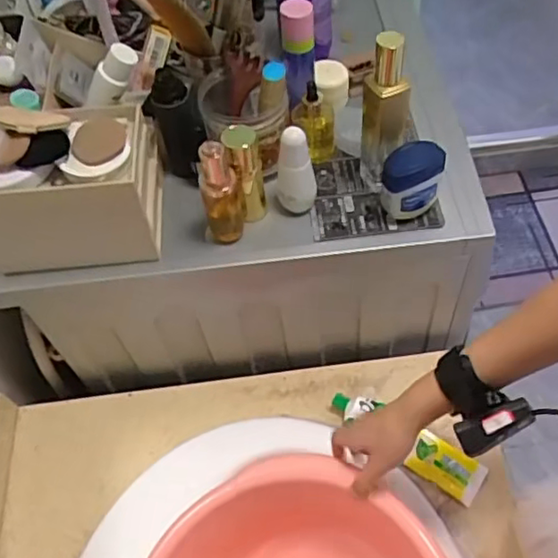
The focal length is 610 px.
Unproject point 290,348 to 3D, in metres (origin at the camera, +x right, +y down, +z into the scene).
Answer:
(0.017, 0.095, 0.845)

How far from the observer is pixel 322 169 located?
2.425 feet

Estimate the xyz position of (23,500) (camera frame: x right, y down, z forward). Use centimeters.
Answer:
(-30.5, 26.7, 77.3)

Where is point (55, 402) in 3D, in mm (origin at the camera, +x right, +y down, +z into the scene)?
(-293, 165, 849)

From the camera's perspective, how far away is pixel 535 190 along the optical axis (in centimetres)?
192.6

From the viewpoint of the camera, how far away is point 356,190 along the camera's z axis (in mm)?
722

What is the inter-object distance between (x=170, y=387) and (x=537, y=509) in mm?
483

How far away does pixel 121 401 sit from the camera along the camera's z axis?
2.737 ft

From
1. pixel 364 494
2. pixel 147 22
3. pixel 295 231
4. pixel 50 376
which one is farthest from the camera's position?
pixel 50 376

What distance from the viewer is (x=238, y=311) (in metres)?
0.76

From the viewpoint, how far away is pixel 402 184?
63.4 centimetres

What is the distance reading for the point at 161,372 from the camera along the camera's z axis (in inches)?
33.90

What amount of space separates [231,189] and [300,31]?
0.22 meters

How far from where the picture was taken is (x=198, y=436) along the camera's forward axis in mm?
775

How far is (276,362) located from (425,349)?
20.9 cm

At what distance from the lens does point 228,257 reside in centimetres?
68.0

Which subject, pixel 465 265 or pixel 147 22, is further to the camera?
pixel 147 22

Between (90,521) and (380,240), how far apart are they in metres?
0.48

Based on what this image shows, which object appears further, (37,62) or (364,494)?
(37,62)

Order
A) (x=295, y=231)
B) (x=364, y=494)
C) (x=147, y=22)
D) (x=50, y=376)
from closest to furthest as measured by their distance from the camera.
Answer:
(x=364, y=494), (x=295, y=231), (x=147, y=22), (x=50, y=376)

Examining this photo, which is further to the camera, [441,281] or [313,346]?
[313,346]

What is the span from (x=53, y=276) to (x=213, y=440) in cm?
27.3

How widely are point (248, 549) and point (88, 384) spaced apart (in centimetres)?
31.4
